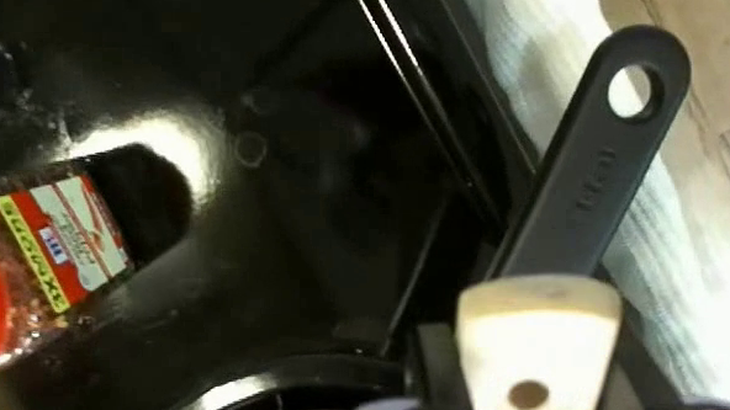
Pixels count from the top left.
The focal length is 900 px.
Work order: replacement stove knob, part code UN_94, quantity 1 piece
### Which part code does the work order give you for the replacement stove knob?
The part code for the replacement stove knob is UN_94.

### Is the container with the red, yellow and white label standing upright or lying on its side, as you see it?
Lying on its side

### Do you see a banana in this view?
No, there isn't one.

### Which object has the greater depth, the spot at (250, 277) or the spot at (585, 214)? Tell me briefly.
The spot at (250, 277), I'd say.

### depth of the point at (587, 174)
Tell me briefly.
About 28.2 cm from the camera.

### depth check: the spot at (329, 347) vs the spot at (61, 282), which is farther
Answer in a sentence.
That's the spot at (329, 347).

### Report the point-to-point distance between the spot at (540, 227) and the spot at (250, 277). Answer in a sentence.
I get 15.6 cm.

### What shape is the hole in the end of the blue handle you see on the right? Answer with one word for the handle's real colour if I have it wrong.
Black

